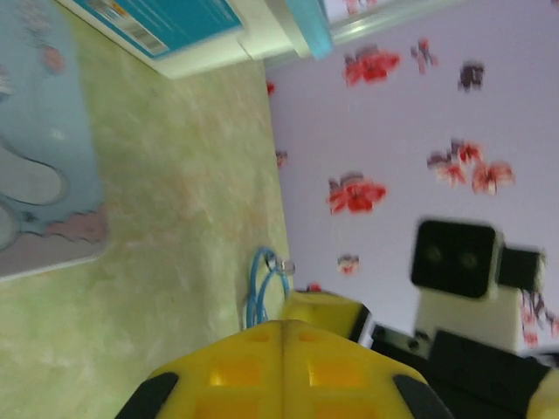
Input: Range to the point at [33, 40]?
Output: 15.3 centimetres
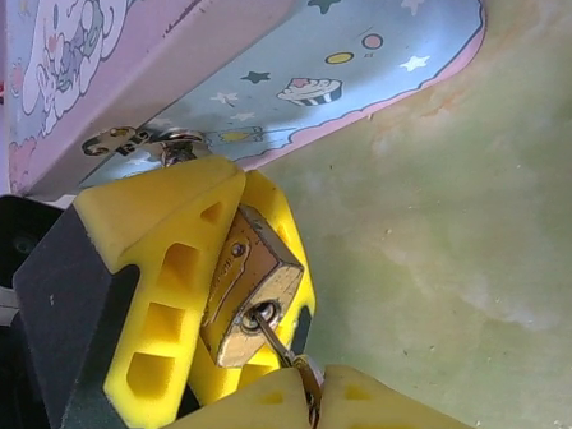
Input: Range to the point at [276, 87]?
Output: 12.2 centimetres
